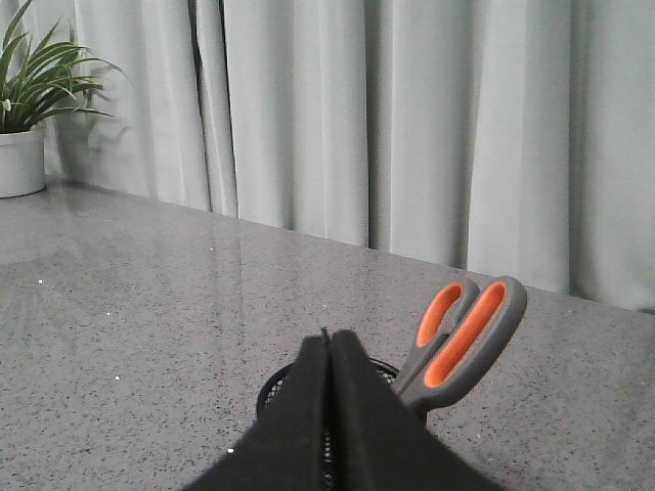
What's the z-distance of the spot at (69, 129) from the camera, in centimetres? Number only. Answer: 116.1
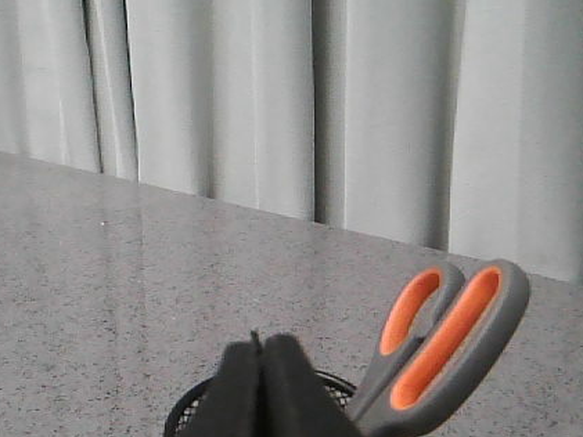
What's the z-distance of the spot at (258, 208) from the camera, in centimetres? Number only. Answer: 81.3
